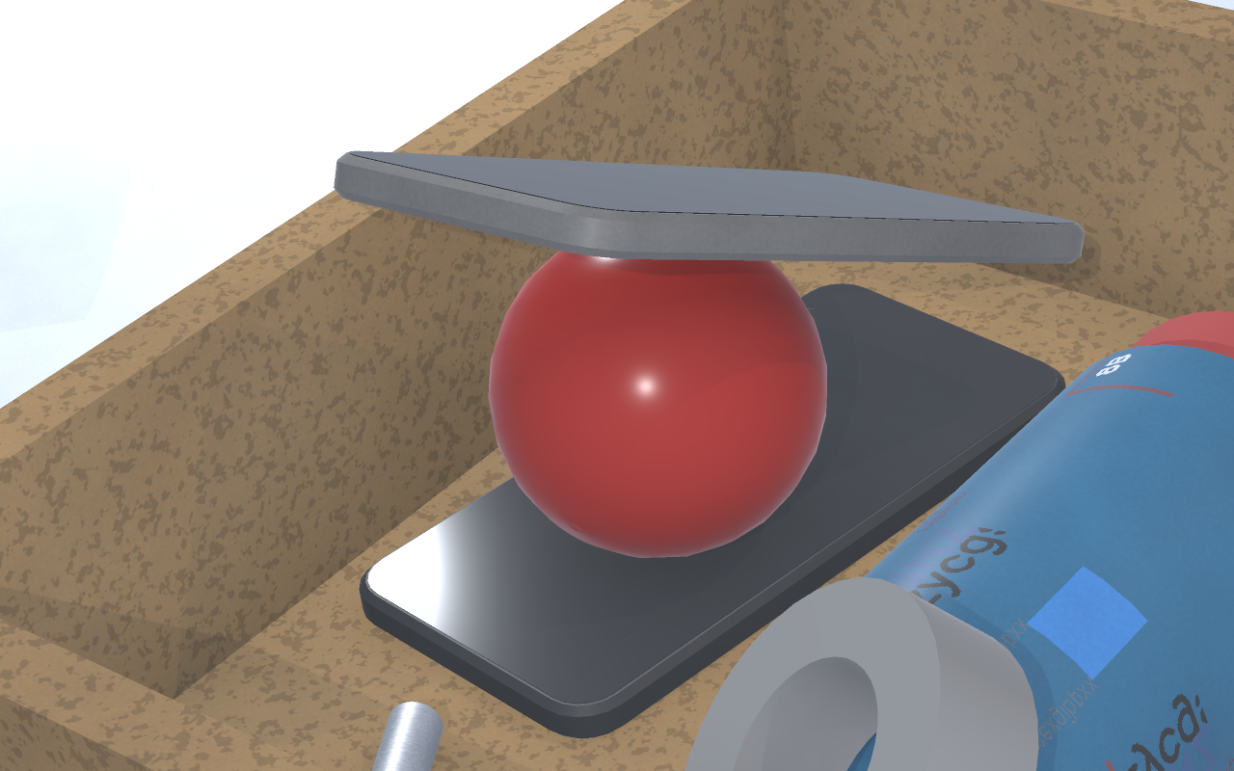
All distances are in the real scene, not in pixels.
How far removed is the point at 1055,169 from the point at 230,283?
19.6cm

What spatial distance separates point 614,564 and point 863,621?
0.17 metres

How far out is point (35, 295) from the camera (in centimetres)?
72.5

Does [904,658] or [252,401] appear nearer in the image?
[904,658]

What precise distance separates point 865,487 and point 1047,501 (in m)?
0.12

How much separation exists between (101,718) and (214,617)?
122mm

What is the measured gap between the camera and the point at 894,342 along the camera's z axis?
25.45 inches

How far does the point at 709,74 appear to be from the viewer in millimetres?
668

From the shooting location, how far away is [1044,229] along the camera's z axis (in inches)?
22.99

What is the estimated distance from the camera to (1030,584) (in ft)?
1.53

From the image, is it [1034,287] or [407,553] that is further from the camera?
[1034,287]

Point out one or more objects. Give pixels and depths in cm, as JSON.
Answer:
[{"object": "phone", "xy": [702, 211], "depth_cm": 51.2}]

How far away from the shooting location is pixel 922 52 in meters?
0.67

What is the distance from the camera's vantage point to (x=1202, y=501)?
48.6 cm

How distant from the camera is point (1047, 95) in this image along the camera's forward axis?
649mm

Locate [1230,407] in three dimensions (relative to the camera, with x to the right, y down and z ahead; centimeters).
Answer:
(10.5, 0.4, 50.2)

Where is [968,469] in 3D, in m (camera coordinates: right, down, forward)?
(0.073, 0.017, 0.610)

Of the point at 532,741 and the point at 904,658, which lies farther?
the point at 532,741
